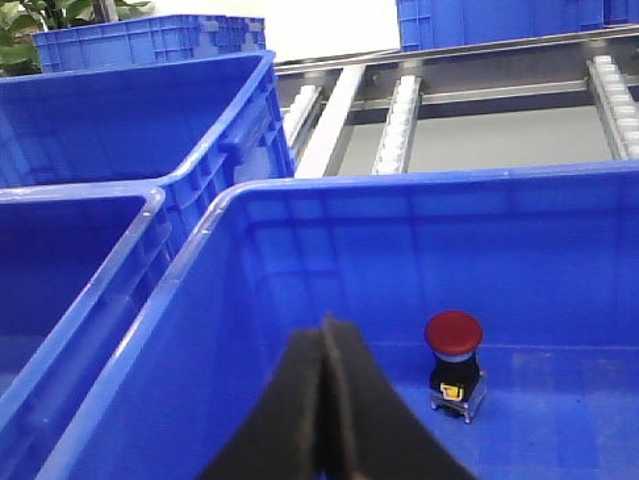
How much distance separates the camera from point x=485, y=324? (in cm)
50.8 cm
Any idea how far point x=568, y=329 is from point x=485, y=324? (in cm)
6.0 cm
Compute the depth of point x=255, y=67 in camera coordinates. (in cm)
76.1 cm
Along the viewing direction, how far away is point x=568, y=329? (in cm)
49.3 cm
